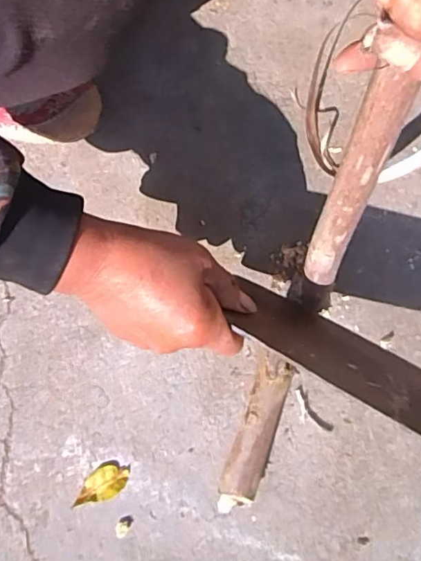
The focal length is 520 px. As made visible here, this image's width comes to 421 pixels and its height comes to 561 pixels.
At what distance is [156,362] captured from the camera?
17.53 inches

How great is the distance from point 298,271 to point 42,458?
259 millimetres

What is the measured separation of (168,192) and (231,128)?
8.6 cm

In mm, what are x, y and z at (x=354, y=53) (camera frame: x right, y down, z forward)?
(63, -101, 221)

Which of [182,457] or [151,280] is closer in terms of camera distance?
[151,280]

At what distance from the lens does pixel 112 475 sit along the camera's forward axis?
0.435 meters

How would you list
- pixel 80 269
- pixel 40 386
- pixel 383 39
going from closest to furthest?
1. pixel 383 39
2. pixel 80 269
3. pixel 40 386

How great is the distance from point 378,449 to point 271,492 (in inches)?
3.61

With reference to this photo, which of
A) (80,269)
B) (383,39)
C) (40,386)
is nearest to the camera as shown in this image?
(383,39)

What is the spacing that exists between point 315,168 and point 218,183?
8.8 cm

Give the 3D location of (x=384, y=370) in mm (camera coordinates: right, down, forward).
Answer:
(117, 57, 382)

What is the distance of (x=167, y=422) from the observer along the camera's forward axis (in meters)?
0.444

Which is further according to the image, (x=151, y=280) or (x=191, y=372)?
(x=191, y=372)

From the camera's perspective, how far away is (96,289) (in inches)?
12.45

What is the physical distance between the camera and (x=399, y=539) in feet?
1.473

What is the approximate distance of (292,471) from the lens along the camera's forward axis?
17.58 inches

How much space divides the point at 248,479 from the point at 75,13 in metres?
0.364

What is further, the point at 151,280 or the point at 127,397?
the point at 127,397

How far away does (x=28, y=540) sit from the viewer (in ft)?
1.411

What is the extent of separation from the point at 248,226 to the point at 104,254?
0.191m

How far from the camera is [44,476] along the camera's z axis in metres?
0.434

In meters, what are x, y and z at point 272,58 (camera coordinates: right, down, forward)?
(0.059, -0.216, 0.478)

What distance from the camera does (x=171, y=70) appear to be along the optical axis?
466 millimetres
